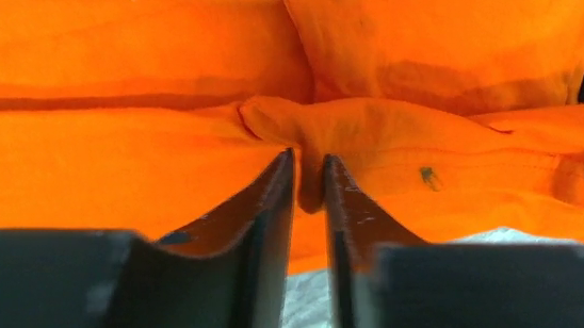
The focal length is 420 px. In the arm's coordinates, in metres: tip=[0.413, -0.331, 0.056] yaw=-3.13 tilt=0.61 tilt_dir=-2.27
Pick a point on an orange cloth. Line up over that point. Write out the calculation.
Orange cloth: pixel (310, 164)
Spot straight below the gripper: (306, 159)
Error right in the image ≈ 0.002 m
Error up in the image ≈ -0.002 m
Image right, in the arm's axes = (cos(yaw), sin(yaw)) = (cos(-3.13), sin(-3.13)) = (-1.000, -0.012)
Image up, in the arm's axes = (-sin(yaw), cos(yaw)) = (0.012, -1.000)
Move = error right · image right + error up · image up = 0.002 · (-1.000, -0.012) + (-0.002) · (0.012, -1.000) = (-0.002, 0.002) m
Goal = tip + move = (0.413, -0.331) + (-0.002, 0.002) = (0.411, -0.329) m
Length of the move = √((-0.002)² + 0.002²) = 0.003 m
Already lined up (within 0.02 m)? 0.003 < 0.02, so yes
